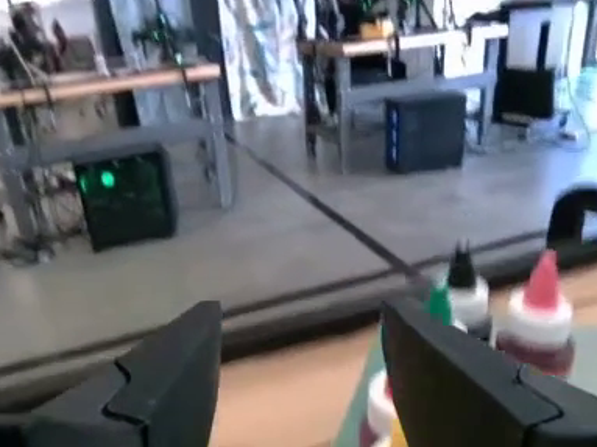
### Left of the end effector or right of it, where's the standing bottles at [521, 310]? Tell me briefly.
I'm going with right.

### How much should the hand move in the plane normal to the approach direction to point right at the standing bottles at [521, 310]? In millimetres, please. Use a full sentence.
The gripper should go 113 millimeters to the right and 58 millimeters down.

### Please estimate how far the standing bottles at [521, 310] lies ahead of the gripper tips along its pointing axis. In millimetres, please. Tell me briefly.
114 millimeters.

